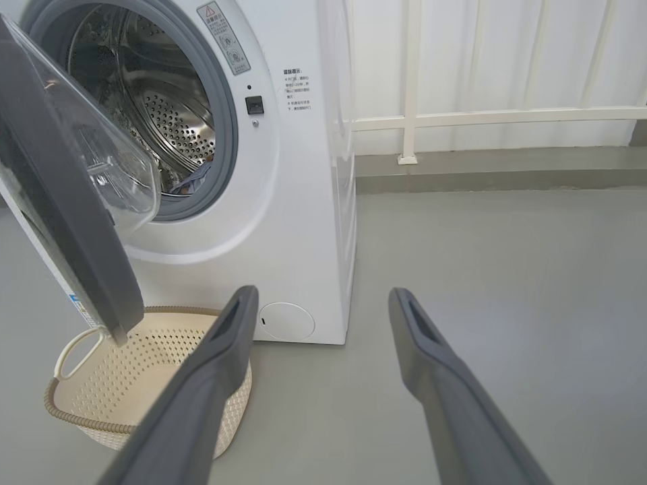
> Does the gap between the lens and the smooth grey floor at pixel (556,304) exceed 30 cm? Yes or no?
Yes.
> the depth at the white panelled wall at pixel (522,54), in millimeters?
1051 mm.
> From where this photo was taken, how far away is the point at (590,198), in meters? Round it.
1.06 m.
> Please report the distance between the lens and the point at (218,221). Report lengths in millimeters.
516 mm.
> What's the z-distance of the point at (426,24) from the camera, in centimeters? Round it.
104 cm.
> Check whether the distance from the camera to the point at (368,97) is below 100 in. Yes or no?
Yes.
